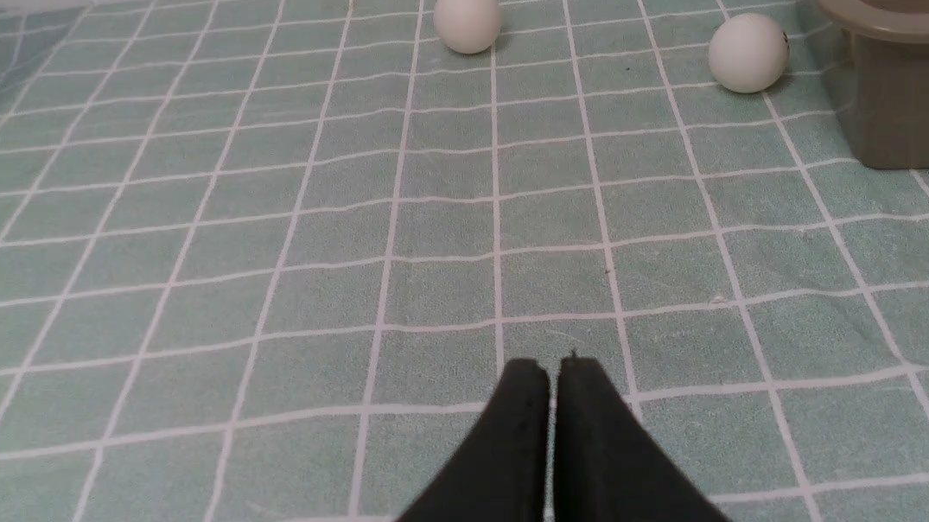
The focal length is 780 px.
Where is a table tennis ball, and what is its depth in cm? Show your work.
Pixel: (748, 48)
Edges: (709, 53), (788, 53)
Span in pixels = 788 - 709 = 79 px
True span: about 4.0 cm
Distance = focal length * true span / span in pixels = 780 * 4.0 / 79 = 39.5 cm
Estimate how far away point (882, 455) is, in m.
0.26
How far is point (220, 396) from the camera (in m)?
0.29
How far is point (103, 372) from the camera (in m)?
0.30
